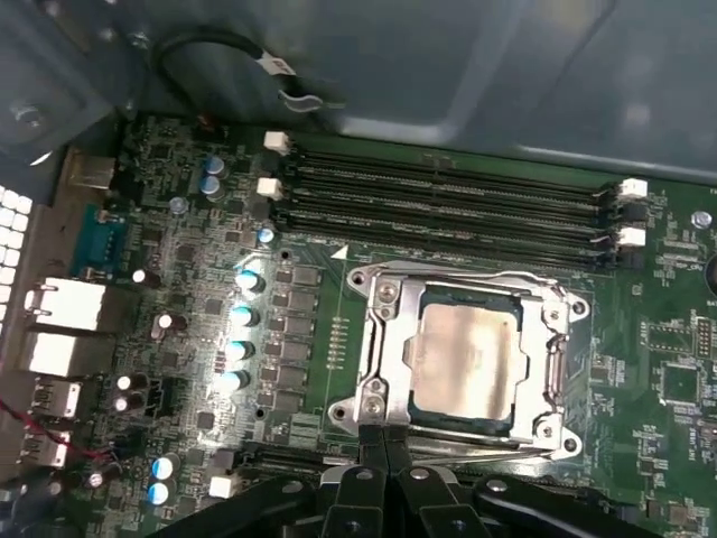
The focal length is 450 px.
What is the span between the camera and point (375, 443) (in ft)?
0.474

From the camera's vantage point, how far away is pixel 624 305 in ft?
0.617

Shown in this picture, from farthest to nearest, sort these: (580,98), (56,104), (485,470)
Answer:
(485,470) → (580,98) → (56,104)

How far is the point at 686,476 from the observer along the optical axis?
0.178 metres

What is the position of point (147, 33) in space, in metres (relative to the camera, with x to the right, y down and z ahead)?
(-0.069, -0.080, 0.145)

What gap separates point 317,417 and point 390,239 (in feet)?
0.261

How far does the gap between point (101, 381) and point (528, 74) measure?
19.6 cm

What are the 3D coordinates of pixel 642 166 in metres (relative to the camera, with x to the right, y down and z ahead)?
(0.124, -0.047, 0.191)

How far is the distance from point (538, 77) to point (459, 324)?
9.3cm

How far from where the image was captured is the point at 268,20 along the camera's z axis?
0.139 m

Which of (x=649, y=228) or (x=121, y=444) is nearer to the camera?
(x=121, y=444)

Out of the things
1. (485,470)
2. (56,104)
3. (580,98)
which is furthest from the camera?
(485,470)

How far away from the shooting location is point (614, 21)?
0.384ft

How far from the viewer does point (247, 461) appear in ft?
0.550

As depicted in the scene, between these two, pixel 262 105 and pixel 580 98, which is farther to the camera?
pixel 262 105

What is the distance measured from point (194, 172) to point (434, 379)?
0.444 feet

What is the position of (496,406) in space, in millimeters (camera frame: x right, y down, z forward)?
(55, 52, 174)

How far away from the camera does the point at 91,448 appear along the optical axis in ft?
0.579

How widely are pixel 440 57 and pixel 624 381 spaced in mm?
148

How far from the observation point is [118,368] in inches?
7.15

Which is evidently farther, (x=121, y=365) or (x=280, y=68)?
(x=121, y=365)

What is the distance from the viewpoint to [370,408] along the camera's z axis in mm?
176

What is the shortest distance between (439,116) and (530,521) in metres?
0.145
